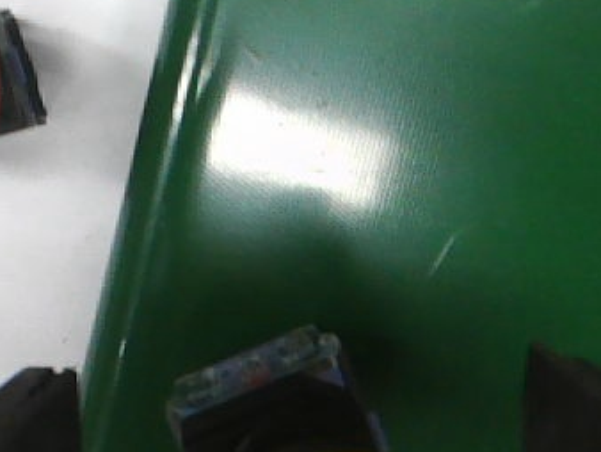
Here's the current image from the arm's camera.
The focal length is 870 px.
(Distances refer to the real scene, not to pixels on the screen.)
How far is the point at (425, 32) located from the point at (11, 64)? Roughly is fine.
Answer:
97mm
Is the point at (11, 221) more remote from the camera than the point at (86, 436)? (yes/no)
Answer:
Yes
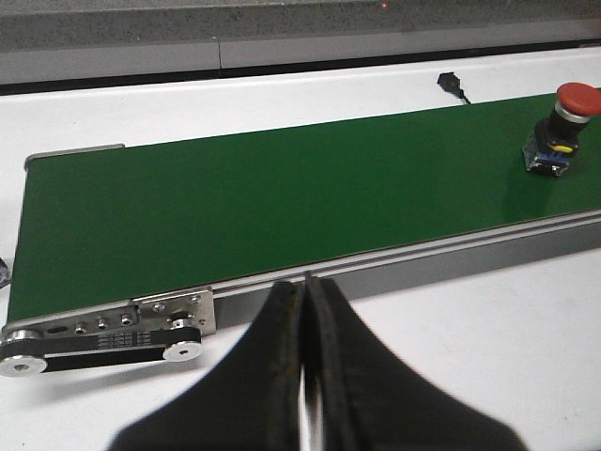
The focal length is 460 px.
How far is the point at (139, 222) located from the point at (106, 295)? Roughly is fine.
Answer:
62mm
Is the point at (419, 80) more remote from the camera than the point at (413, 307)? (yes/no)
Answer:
Yes
